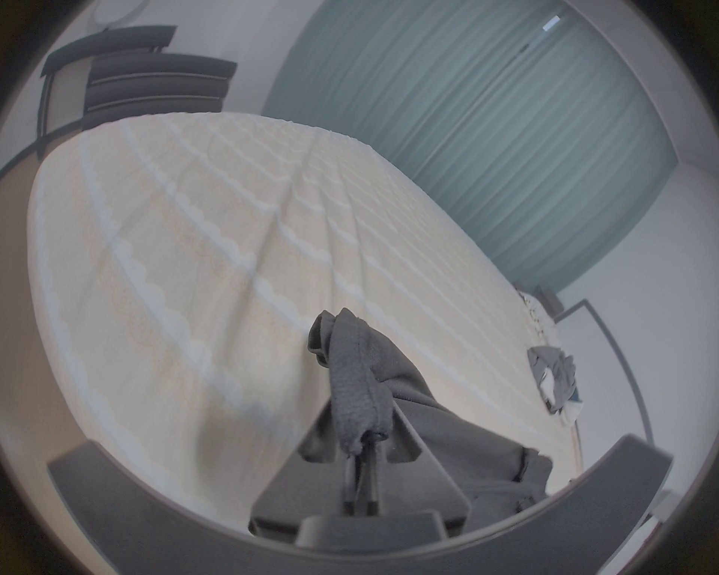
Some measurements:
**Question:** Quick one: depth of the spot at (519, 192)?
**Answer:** 112.0cm

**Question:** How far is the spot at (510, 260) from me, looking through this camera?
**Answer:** 140.0cm

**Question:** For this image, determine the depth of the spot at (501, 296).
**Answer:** 73.0cm

